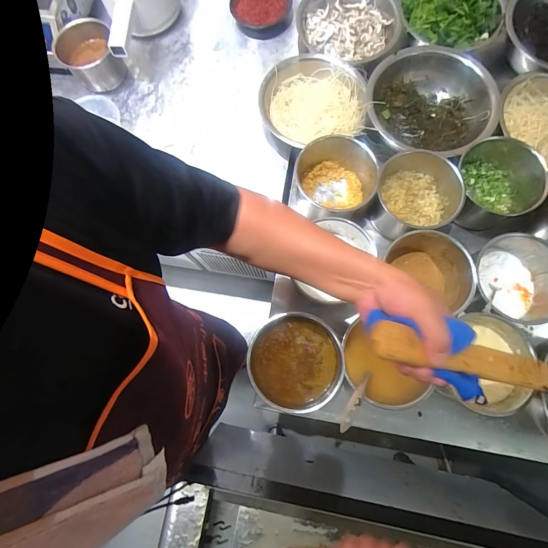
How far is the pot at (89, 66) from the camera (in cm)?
80.6
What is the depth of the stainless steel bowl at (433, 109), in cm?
71.4
